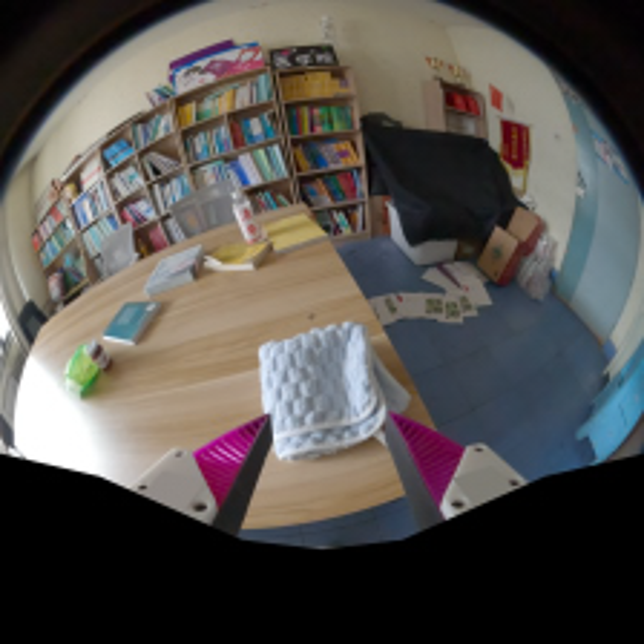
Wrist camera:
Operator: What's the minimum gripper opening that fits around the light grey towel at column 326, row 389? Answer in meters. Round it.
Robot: 0.19 meters
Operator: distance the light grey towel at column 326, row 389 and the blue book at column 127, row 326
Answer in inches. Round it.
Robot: 27 inches
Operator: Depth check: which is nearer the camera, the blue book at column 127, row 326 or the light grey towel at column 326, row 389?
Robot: The light grey towel
